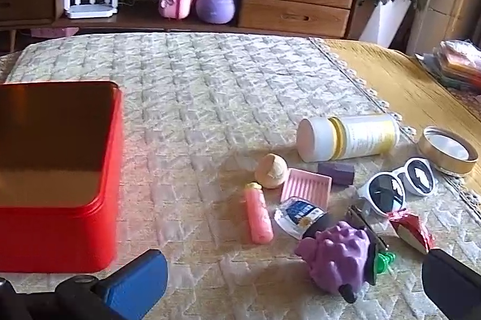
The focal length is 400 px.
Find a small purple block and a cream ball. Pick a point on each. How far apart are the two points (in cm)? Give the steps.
Small purple block: pixel (336, 172), depth ~ 39.1 cm
Cream ball: pixel (273, 169), depth ~ 36.1 cm
Difference in the image plane ~ 6.0 cm
Depth difference = 39.1 - 36.1 = 3.0 cm
Straight-line distance = sqrt(difference in the image plane**2 + depth difference**2) = sqrt(6.0**2 + 3.0**2) = 6.7 cm
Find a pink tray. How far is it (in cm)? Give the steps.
Location: (308, 187)
Edges: (284, 183), (329, 192)
Size in the image = sqrt((329 - 284)**2 + (192 - 183)**2) = 46 px
True size ~ 4.3 cm
Depth = focal length * true size / size in the image = 400 * 4.3 / 46 = 37.4 cm
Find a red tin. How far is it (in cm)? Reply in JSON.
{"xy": [9, 228], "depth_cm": 21.2}
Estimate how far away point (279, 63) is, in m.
0.623
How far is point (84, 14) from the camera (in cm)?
156.6
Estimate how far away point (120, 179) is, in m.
0.345
